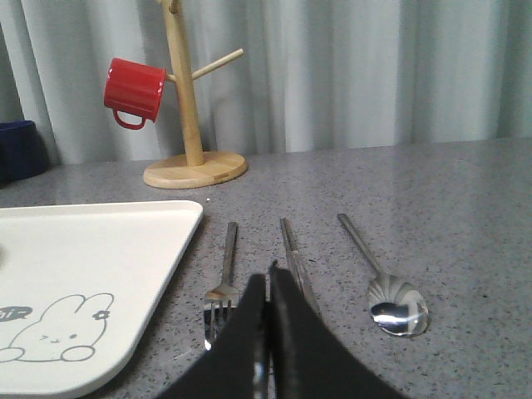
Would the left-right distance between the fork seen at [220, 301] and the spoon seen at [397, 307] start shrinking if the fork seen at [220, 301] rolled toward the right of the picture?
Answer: yes
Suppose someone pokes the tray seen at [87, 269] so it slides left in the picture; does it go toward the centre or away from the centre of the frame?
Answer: away from the centre
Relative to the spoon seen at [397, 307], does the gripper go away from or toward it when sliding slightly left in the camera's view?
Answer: away from
